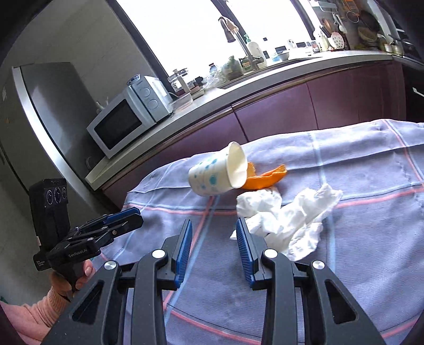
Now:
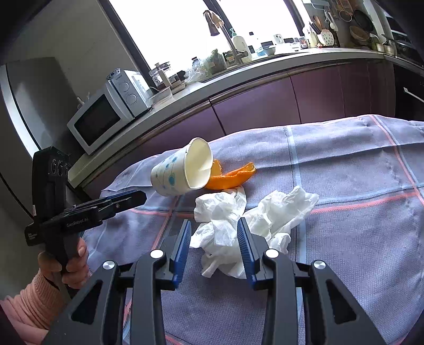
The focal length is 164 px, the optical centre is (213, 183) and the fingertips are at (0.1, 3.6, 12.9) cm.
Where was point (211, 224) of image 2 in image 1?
[257, 217]
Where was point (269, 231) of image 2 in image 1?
[304, 222]
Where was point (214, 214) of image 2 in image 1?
[259, 208]
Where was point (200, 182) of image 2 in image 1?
[239, 182]
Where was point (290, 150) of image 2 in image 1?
[315, 153]
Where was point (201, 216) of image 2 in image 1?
[243, 212]
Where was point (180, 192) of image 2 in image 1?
[219, 191]
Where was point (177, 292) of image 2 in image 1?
[219, 283]
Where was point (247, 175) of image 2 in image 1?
[280, 175]
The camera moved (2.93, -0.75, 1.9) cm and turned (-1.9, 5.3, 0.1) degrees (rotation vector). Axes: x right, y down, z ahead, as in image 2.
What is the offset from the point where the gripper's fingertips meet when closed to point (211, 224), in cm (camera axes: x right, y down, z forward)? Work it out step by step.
Same point in image 1: (257, 217)
Lens distortion: small
Without the rotation = (257, 217) rotated by (1.9, -5.3, -0.1) degrees = (241, 211)
Shift in x = 241 − 211 = 30 px
Pixels from centre = 241 − 213 = 28 px
Depth = (focal length × move right − pixels from centre × move ahead) ÷ shift = (164 × 2.93 − 28 × 1.9) ÷ 30 = (480.52 − 53.2) ÷ 30 = 427.32 ÷ 30 = 14.2 cm
Right of the camera = (x − centre x) × depth ÷ focal length = (211 − 213) × 14.2 ÷ 164 = -0.2 cm
Down from the camera = (y − centre y) × depth ÷ focal length = (224 − 183) × 14.2 ÷ 164 = 3.5 cm
Offset = (right, down, depth) − fingertips = (-0.2, 3.5, 14.2) − (0.1, 3.6, 12.9) = (-0.3, -0.1, 1.3) cm
Between the fingers? maybe
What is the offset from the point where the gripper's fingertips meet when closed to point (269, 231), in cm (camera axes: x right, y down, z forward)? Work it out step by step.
Same point in image 1: (304, 222)
Lens distortion: too large to triangulate
Depth by eye ≈ 13.0 cm
Right of the camera ≈ 4.8 cm
Down from the camera ≈ 4.0 cm
Offset = (right, down, depth) − fingertips = (4.8, 4.0, 13.0) − (0.1, 3.6, 12.9) = (4.7, 0.4, 0.1) cm
Between the fingers? maybe
